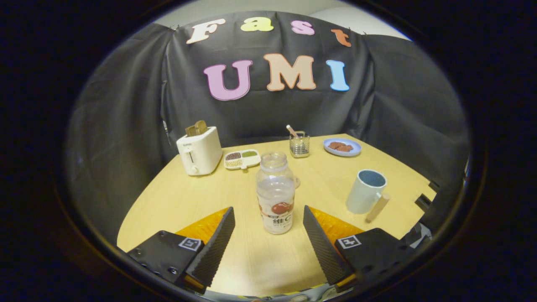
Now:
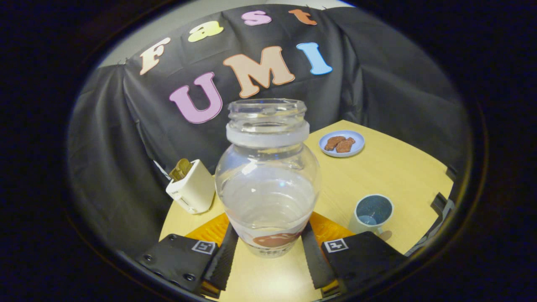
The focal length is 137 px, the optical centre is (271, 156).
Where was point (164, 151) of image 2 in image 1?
[178, 115]
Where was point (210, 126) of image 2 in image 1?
[230, 105]
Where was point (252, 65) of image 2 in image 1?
[286, 66]
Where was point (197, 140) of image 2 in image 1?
[213, 114]
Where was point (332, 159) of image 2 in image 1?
[331, 155]
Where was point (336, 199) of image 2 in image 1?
[333, 180]
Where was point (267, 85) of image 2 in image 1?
[291, 86]
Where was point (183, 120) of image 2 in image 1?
[208, 93]
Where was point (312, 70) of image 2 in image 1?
[332, 85]
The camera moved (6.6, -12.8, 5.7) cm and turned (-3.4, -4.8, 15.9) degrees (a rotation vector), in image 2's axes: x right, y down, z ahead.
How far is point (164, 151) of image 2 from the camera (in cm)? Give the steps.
Match in image 1: (178, 115)
Lens distortion: too large to triangulate
Depth ≈ 68.9 cm
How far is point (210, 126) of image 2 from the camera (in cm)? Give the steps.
Match in image 1: (230, 105)
Lens distortion: too large to triangulate
Depth ≈ 70.7 cm
